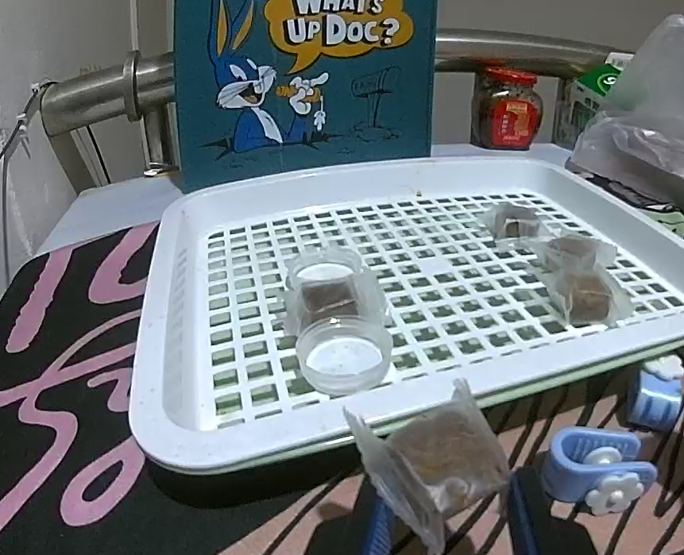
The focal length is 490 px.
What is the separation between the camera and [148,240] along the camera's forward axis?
373 mm

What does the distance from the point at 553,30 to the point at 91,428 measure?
206.5 centimetres

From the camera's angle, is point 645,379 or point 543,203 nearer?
point 645,379

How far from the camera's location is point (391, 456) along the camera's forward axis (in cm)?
11.3

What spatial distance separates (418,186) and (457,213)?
4.7cm

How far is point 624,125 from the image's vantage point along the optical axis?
17.54 inches

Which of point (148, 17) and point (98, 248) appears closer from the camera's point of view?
point (98, 248)

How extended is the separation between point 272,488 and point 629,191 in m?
0.46

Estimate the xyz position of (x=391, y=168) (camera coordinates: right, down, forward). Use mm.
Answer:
(37, -87, 383)

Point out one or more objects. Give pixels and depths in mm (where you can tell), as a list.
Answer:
- clear wrapper (437, 460)
- teal cartoon tote bag (306, 45): 455 mm
- white slotted tray (171, 372): 192 mm

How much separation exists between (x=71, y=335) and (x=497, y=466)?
10.62 inches

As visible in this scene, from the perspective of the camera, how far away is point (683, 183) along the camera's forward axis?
1.286ft

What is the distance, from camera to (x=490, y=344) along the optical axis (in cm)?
22.0

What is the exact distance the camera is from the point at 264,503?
167 mm

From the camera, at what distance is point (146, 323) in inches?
8.39

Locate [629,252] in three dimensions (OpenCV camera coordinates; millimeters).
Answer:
(198, -24, 299)

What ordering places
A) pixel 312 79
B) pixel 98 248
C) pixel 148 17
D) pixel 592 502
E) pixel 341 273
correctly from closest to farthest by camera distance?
pixel 592 502
pixel 341 273
pixel 98 248
pixel 312 79
pixel 148 17

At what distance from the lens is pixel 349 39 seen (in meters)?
0.46
